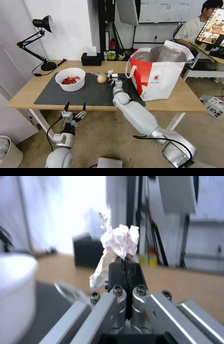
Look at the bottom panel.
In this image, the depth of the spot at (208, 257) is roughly 2.395 meters.
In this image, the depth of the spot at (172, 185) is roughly 1.331 meters.
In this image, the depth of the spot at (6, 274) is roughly 0.289 meters.
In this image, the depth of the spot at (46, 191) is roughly 0.602 meters.
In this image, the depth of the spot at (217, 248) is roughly 2.324 meters.
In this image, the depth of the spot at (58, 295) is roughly 0.326 meters.
